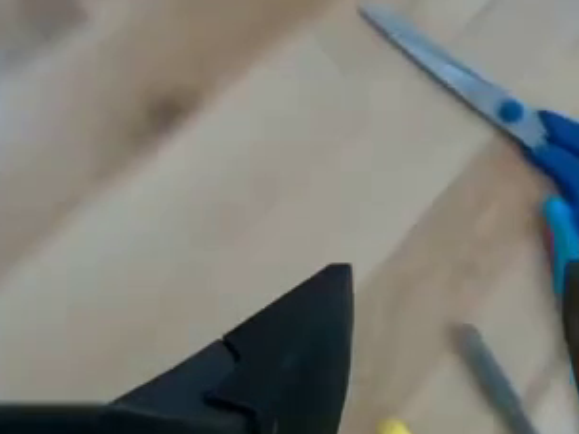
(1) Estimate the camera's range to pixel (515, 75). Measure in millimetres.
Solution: 270 millimetres.
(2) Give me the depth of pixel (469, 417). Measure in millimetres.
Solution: 249 millimetres.
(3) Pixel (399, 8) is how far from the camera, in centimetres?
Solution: 25.0 centimetres.
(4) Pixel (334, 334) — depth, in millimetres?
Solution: 89 millimetres.
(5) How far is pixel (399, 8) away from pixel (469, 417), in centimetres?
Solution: 17.3 centimetres.
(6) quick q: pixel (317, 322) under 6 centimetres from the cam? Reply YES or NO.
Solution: NO.
